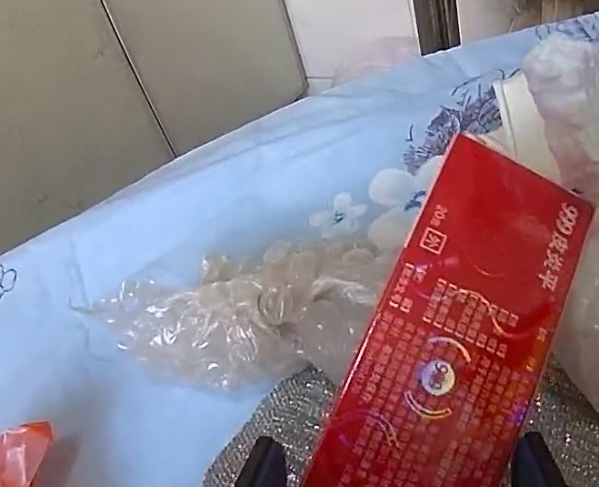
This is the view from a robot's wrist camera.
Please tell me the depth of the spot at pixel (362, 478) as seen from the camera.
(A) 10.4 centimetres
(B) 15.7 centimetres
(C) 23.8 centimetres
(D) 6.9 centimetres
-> A
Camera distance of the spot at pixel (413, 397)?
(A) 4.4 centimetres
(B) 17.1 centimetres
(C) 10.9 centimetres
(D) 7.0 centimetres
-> C
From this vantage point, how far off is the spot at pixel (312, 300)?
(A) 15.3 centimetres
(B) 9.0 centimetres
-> A
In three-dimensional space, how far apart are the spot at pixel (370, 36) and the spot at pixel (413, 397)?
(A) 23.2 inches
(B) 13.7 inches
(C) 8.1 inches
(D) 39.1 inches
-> D
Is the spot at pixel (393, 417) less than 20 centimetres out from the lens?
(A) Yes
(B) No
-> A
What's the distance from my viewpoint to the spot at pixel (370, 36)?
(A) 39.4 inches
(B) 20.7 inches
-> A
